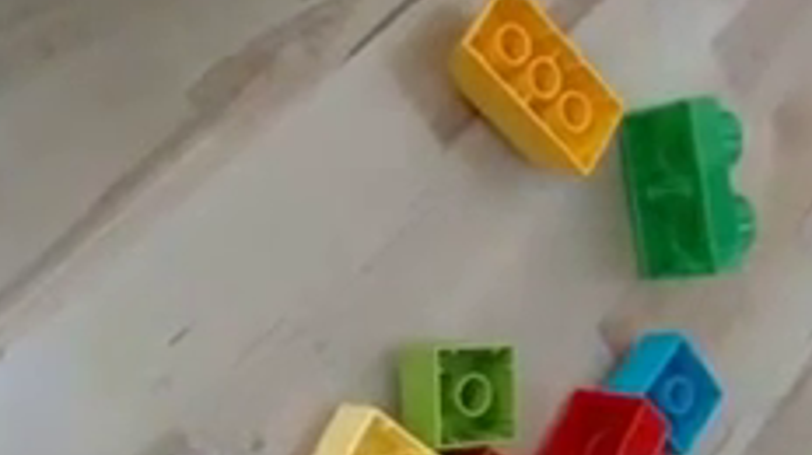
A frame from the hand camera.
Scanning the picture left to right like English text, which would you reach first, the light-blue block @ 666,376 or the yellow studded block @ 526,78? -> The yellow studded block.
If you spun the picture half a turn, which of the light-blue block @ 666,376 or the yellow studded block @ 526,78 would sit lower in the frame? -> The yellow studded block.
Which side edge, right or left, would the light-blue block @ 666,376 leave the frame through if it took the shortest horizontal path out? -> Right.
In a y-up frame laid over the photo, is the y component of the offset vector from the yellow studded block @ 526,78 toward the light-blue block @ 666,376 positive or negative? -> Negative.
